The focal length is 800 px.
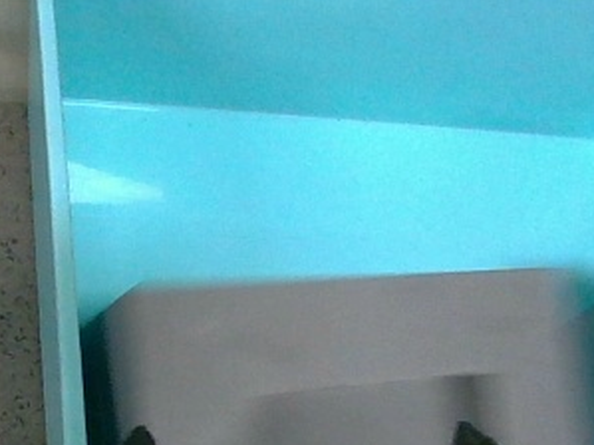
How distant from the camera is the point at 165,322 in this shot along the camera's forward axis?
16.8cm

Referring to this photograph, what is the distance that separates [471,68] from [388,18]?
54 mm

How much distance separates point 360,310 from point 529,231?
190mm

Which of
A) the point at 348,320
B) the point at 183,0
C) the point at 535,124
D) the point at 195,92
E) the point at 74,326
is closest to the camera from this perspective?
the point at 74,326

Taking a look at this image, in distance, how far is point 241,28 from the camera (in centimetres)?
28.7

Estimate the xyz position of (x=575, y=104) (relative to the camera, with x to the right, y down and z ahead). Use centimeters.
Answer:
(12.5, -5.2, 38.0)

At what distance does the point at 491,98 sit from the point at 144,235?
170 millimetres

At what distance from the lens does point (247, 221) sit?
30.3cm

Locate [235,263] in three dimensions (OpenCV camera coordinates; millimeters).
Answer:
(-23, 15, 291)

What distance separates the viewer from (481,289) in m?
0.21

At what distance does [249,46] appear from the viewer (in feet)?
0.97

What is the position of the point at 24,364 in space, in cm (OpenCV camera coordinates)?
(-8.6, 4.5, 24.1)

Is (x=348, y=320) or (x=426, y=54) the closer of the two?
(x=348, y=320)

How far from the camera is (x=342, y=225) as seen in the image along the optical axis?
322mm

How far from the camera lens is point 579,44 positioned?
0.34 m

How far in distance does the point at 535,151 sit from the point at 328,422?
0.25 meters

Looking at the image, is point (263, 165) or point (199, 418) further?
point (263, 165)

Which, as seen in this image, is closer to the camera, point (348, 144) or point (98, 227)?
point (98, 227)

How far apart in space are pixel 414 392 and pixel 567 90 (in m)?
0.23

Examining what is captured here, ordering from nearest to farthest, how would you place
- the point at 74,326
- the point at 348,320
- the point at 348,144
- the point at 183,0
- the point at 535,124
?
the point at 74,326 < the point at 348,320 < the point at 183,0 < the point at 348,144 < the point at 535,124

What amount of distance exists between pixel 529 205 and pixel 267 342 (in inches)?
8.84

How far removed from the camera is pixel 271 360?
17.5 centimetres

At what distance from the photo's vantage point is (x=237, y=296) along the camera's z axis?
17.9 cm
